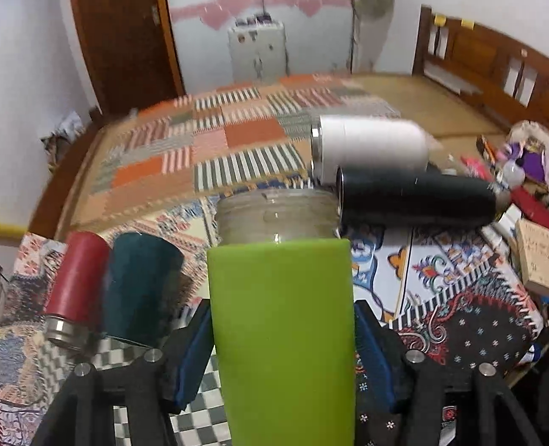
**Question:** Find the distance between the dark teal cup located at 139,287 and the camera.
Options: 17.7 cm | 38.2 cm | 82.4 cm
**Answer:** 17.7 cm

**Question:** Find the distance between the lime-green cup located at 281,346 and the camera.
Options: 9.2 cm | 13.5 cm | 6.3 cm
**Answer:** 9.2 cm

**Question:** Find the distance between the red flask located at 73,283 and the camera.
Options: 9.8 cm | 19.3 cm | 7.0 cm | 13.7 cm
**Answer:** 19.3 cm

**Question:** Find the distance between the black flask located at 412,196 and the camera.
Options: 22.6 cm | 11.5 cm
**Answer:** 22.6 cm

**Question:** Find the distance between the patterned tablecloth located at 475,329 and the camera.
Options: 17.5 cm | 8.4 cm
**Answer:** 17.5 cm

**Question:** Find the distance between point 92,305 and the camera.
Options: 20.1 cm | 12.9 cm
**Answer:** 20.1 cm

